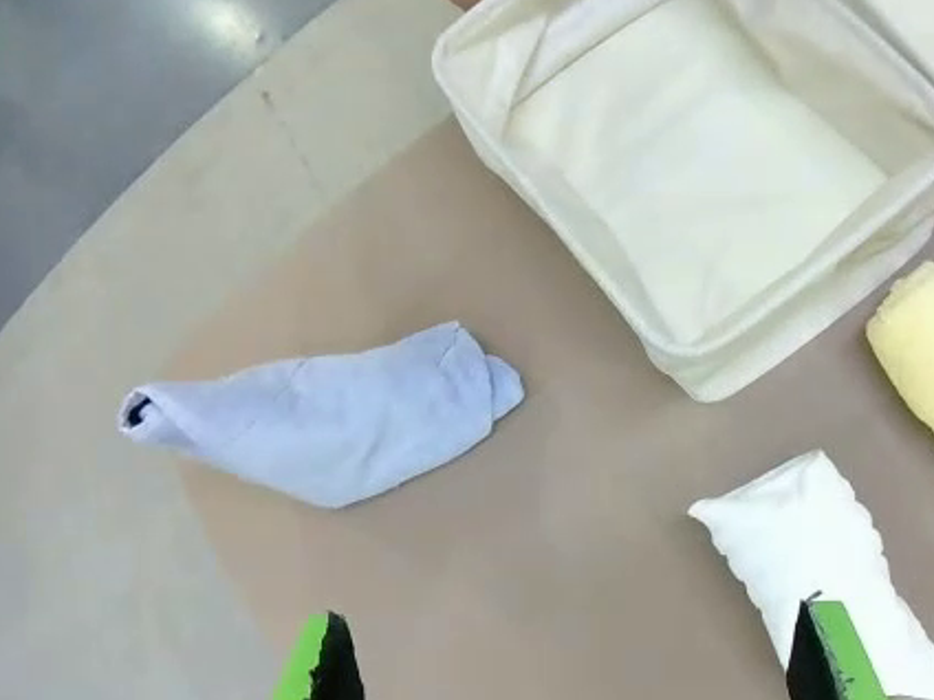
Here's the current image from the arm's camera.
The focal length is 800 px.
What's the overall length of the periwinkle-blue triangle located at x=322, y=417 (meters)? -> 0.225 m
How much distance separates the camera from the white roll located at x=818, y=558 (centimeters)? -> 44.5 cm
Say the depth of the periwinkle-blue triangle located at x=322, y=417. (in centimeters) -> 49.1 cm
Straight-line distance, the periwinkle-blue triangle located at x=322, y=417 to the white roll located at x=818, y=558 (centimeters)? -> 31.5 cm
